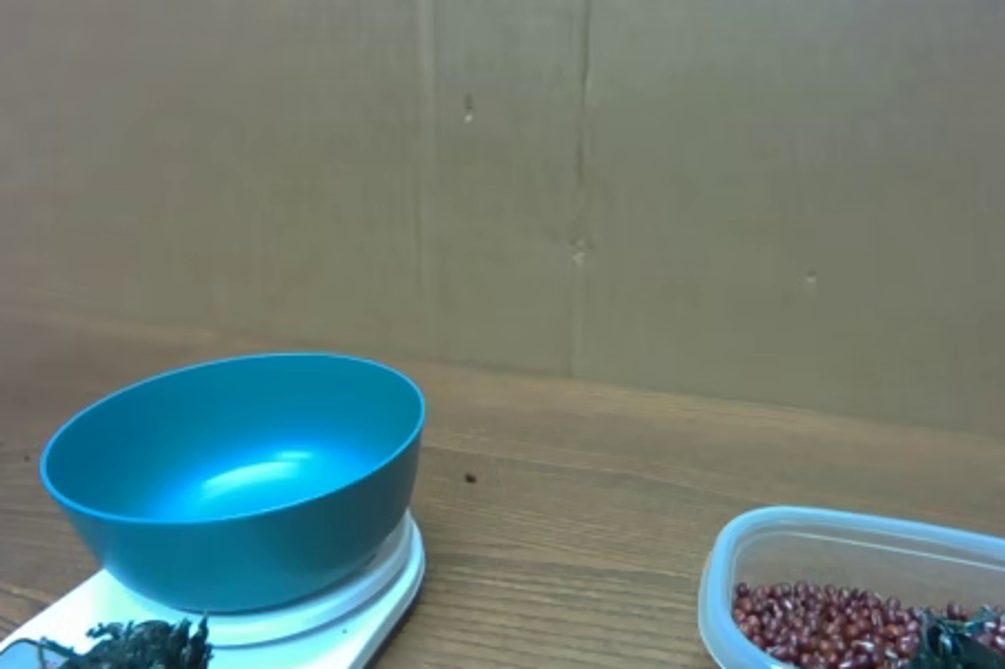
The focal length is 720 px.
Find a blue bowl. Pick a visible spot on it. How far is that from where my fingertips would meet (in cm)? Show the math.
Where the fingertips would meet: at (559, 661), depth ≈ 9.5 cm
Blue bowl: at (227, 474), depth ≈ 39.8 cm
Ahead = object depth - fingertip depth = 39.8 - 9.5 = 30.3 cm
Right of the fingertips ≈ -18.4 cm
Down from the fingertips ≈ 0.8 cm
Distance = sqrt(ahead^2 + right^2 + down^2) = sqrt(30.3^2 + (-18.4)^2 + 0.8^2) = 35.5 cm
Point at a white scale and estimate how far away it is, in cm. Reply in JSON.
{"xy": [292, 654], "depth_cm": 31.2}
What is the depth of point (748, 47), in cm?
51.9
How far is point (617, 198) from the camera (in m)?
0.584
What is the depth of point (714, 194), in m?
0.562
